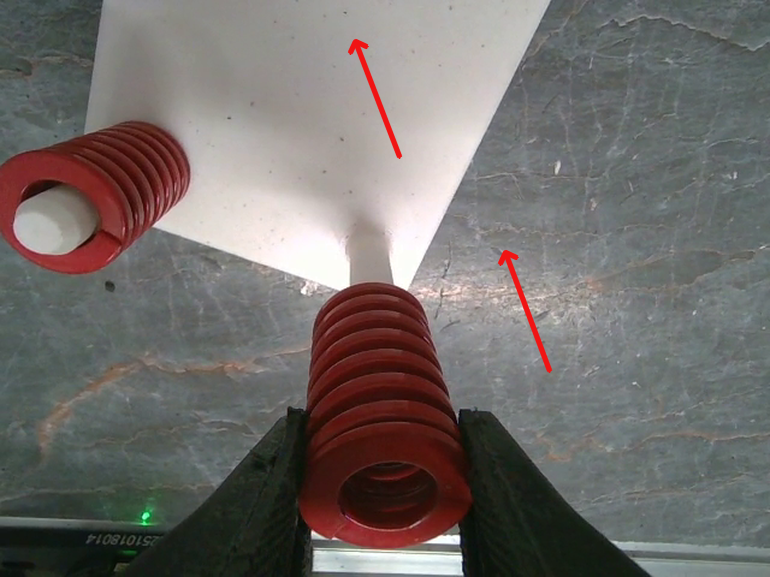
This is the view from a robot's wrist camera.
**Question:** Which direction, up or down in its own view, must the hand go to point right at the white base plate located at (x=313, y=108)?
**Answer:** Up

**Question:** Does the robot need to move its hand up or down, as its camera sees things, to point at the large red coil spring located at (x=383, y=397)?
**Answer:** Up

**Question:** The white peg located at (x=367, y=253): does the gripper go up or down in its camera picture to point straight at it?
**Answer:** Up

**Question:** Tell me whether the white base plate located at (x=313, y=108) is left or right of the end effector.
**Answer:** Left

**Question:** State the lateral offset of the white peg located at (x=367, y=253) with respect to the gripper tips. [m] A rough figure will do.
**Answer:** 0.01 m left

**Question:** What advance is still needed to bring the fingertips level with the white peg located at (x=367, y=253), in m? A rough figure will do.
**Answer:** Approximately 0.08 m

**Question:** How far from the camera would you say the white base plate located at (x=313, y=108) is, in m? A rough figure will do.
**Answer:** Approximately 0.15 m

